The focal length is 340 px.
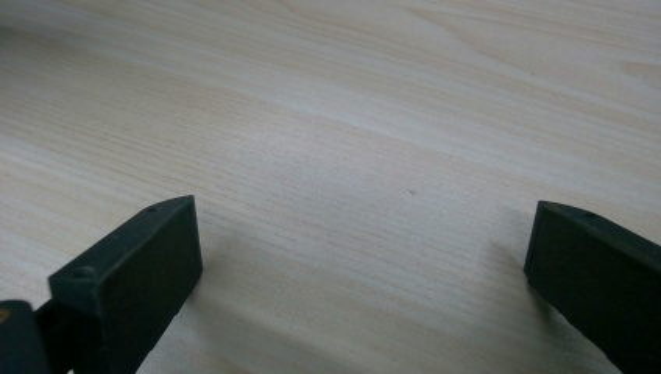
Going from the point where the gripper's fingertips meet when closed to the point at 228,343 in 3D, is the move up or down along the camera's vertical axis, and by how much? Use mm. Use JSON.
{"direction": "down", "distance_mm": 23}

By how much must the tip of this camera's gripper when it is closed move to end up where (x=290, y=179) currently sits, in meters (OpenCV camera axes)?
(-0.018, -0.008, -0.031)

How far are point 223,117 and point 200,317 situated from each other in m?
0.050

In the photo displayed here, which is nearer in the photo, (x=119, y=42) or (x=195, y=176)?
(x=195, y=176)

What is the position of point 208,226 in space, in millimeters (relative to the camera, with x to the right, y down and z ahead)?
(-27, 9, 76)

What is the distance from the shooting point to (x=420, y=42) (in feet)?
0.347

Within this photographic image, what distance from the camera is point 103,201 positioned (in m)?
0.078

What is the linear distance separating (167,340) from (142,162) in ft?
0.142

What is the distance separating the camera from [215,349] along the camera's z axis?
0.064m

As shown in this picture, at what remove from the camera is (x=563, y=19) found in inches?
4.44

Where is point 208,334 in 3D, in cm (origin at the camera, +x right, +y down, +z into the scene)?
(-2.3, 2.8, 6.5)

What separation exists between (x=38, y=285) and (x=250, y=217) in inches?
1.74

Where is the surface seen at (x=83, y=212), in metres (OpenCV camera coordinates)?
(-0.056, 0.006, 0.077)

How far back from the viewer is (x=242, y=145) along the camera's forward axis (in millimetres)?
86

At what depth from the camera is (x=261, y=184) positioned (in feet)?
0.265

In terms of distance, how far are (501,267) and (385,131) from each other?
4.2cm

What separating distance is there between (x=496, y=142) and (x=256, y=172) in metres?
0.062

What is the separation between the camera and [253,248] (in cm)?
7.3

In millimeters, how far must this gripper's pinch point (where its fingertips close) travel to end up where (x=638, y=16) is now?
115

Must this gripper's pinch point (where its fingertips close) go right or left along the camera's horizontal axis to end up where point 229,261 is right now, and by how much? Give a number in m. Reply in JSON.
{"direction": "left", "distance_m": 0.030}

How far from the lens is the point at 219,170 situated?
0.271 ft

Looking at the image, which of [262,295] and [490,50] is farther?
[490,50]

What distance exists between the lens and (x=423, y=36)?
107 mm

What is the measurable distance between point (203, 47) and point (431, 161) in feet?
0.249

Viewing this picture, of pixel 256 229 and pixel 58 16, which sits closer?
pixel 256 229
